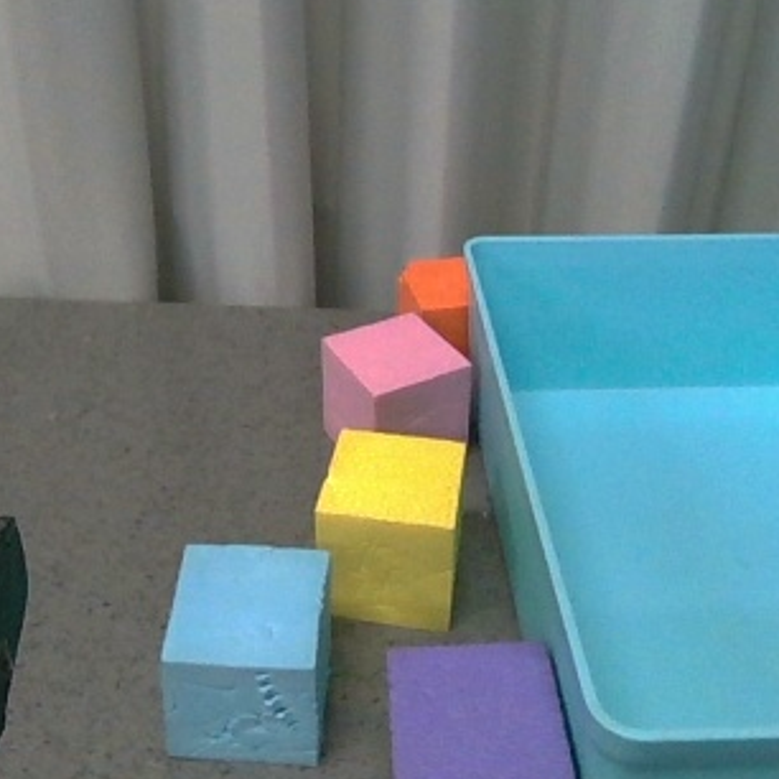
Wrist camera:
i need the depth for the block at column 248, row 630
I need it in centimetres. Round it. roughly 38 cm
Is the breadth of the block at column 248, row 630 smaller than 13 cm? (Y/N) Y
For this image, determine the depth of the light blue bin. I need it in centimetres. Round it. roughly 60 cm
